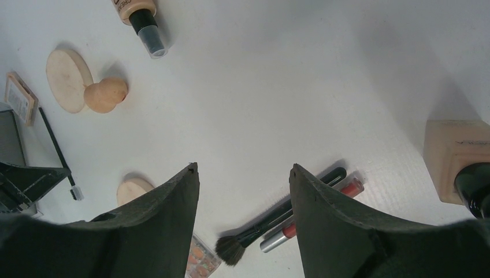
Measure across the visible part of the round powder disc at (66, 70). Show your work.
Actual size ≈ 8.4 cm
Edges: (59, 49), (81, 110)
Size in pixels = √((81 − 59)² + (110 − 49)²) = 65 px
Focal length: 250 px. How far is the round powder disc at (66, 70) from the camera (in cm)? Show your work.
Depth = focal length × actual size / size in pixels = 250 × 8.4 / 65 = 32.3 cm
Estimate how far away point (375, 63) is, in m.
0.184
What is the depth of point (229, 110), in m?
0.253
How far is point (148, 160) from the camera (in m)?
0.335
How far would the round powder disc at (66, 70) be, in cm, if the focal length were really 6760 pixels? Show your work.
Depth = focal length × actual size / size in pixels = 6760 × 8.4 / 65 = 873.6 cm
